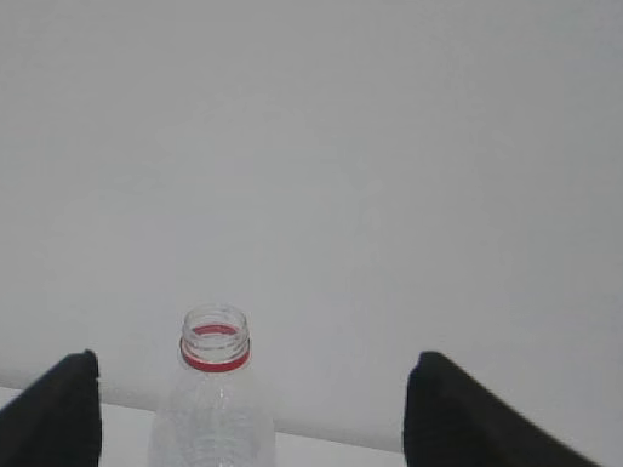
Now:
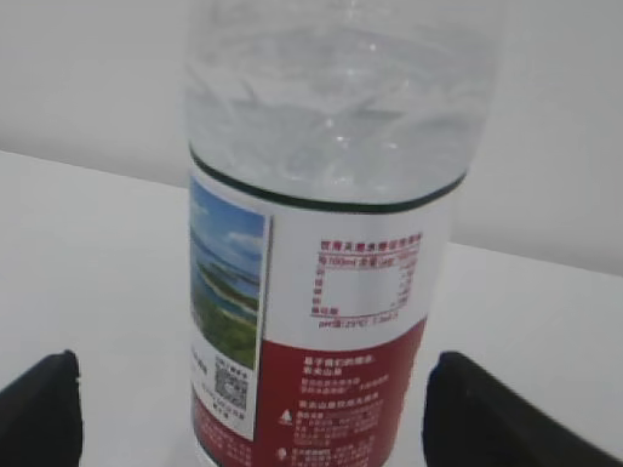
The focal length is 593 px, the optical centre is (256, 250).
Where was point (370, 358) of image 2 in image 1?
out of view
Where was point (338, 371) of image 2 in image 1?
out of view
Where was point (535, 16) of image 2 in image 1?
[339, 319]
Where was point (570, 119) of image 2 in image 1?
[369, 370]
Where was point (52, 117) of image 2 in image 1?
[33, 358]
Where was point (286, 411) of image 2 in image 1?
out of view
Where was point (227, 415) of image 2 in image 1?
out of view
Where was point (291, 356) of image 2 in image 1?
out of view
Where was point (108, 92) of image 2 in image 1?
[76, 345]
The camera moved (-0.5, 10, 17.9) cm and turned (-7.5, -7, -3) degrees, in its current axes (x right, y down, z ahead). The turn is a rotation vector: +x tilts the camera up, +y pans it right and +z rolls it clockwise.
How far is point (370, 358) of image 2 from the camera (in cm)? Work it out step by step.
Same point in image 1: out of view, so can't triangulate
Depth ≈ 13.1 cm
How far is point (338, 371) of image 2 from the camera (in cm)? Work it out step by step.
Same point in image 1: out of view, so can't triangulate
Depth ≈ 13.2 cm
